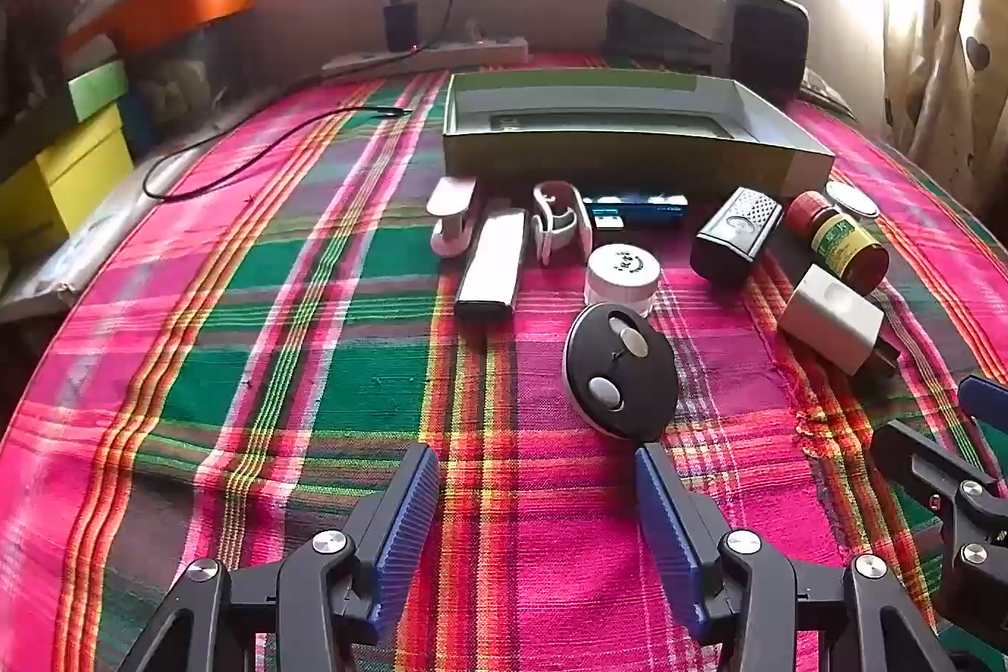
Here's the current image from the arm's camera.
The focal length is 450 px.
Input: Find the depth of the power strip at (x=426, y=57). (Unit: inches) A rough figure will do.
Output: 18 in.
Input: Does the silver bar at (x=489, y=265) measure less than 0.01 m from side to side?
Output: No.
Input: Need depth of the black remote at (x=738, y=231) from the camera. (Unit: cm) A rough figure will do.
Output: 17 cm.
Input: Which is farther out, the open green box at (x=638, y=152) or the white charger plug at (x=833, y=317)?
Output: The open green box.
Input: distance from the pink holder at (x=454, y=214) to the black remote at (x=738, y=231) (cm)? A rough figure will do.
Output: 12 cm.
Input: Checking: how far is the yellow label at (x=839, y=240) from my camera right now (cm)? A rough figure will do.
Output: 17 cm.
